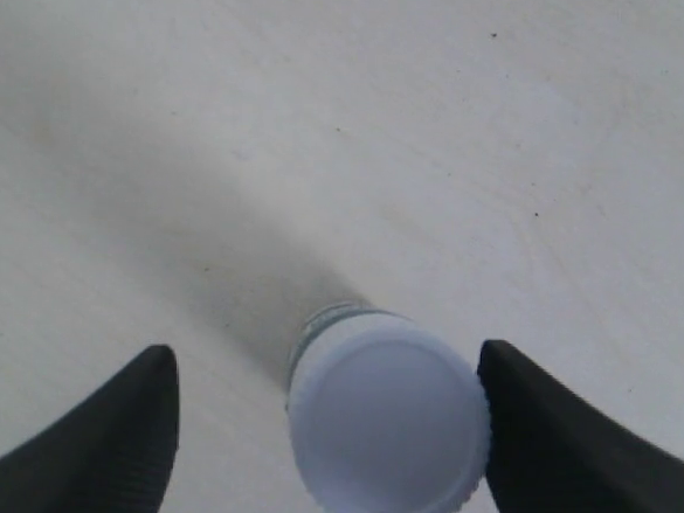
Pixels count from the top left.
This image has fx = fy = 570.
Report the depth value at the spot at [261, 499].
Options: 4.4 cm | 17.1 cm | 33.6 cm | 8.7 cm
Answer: 17.1 cm
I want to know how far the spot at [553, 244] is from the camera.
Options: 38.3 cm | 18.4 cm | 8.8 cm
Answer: 18.4 cm
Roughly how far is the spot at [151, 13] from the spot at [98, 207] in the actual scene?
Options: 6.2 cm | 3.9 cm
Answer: 6.2 cm
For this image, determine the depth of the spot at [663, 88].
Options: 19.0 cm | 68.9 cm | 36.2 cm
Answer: 19.0 cm
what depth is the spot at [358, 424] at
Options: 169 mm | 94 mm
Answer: 94 mm
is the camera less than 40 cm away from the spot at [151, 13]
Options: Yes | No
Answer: Yes
